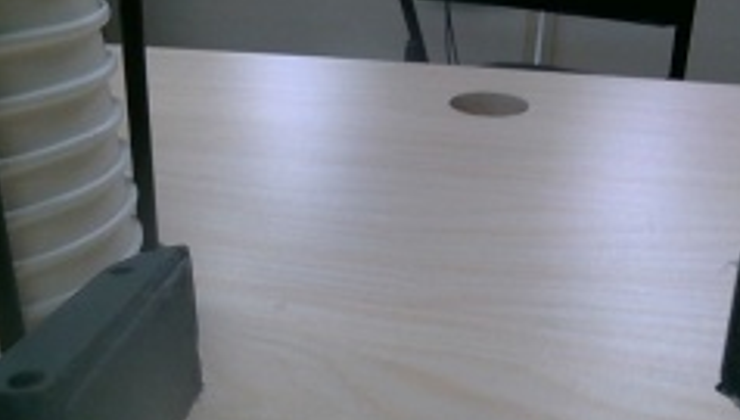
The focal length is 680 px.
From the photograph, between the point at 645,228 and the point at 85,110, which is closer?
the point at 85,110

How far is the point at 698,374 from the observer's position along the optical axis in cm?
19.5

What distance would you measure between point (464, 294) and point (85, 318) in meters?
0.170

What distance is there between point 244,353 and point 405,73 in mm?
313

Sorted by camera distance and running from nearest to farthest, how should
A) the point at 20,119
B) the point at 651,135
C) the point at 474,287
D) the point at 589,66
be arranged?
1. the point at 20,119
2. the point at 474,287
3. the point at 651,135
4. the point at 589,66

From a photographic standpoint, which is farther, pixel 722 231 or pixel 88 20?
pixel 722 231

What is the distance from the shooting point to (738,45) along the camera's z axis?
137.8 centimetres

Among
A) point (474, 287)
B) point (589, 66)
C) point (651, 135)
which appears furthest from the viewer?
point (589, 66)

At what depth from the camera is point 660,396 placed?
186mm

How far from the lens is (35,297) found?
0.175 metres

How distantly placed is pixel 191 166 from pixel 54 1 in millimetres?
180

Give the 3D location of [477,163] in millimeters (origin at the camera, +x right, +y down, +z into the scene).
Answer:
(54, -23, 338)

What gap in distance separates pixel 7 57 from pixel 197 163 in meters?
0.187

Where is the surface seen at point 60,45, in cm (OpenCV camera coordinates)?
(-7.4, -3.9, 16.6)

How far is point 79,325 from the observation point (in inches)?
3.11

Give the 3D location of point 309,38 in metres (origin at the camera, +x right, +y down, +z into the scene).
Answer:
(-0.138, -0.395, 1.594)

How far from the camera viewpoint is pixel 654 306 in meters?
0.226

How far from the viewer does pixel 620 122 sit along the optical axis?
0.388 m

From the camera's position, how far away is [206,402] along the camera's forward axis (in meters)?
0.190

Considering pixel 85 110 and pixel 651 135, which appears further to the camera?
pixel 651 135

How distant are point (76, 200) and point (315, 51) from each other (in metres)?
1.473

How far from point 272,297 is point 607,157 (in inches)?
7.82

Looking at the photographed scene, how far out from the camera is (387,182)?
319 mm
